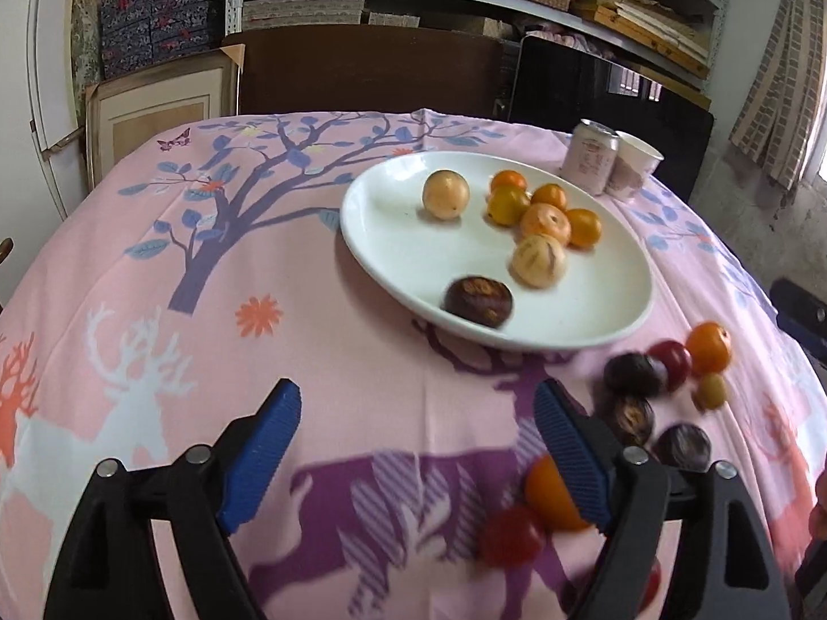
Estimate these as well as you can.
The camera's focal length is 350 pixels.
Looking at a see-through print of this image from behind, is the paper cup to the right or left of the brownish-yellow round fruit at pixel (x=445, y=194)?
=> left
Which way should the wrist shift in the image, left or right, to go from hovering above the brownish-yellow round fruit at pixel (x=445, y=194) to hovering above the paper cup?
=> right
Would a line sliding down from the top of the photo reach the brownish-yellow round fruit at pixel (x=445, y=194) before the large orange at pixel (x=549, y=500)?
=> yes
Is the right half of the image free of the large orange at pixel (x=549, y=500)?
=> no
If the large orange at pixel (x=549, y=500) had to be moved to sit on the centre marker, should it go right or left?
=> left
